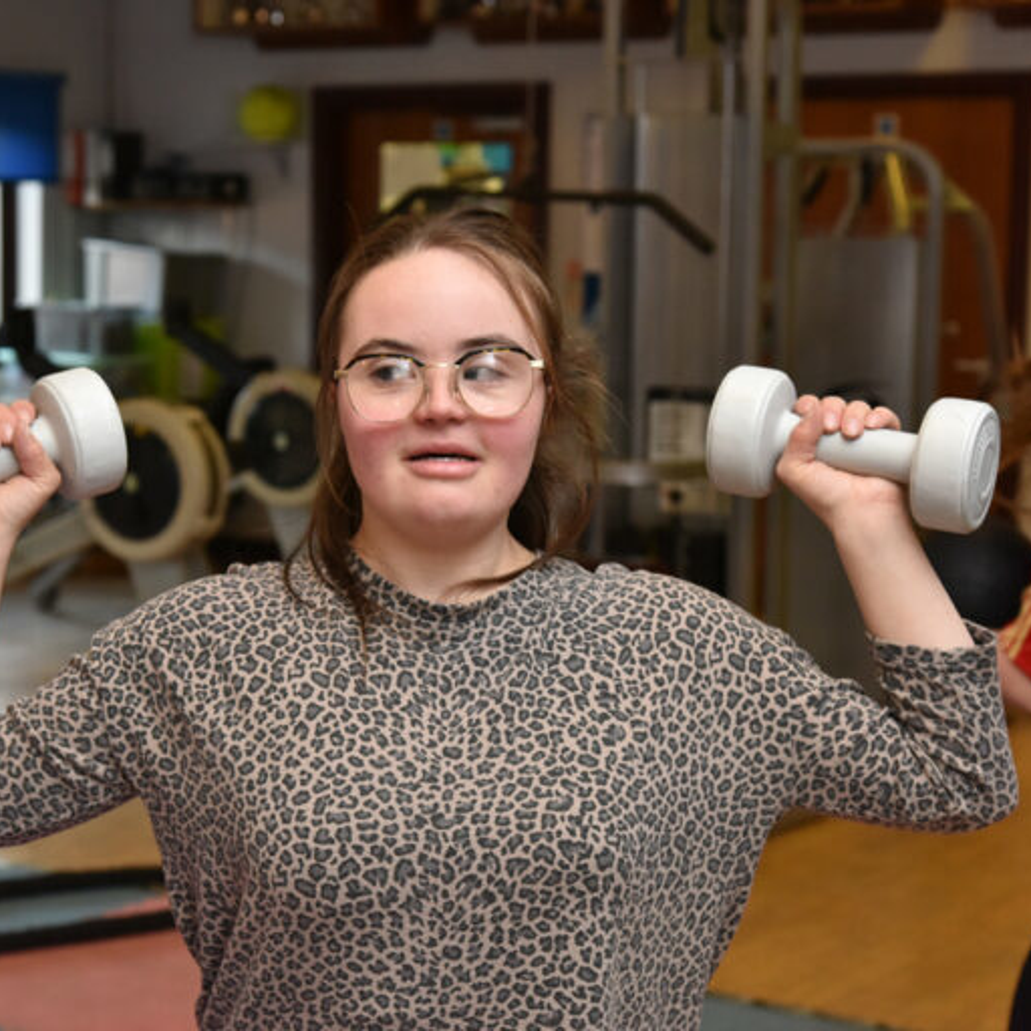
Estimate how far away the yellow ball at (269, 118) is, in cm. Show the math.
Endpoints: (236, 114), (302, 114)
Actual size ≈ 29.2 cm
Apparent size = 302 - 236 = 66 px
Focal length ≈ 2040 px
Depth = focal length · actual size / apparent size = 2040 · 29.2 / 66 = 902.5 cm
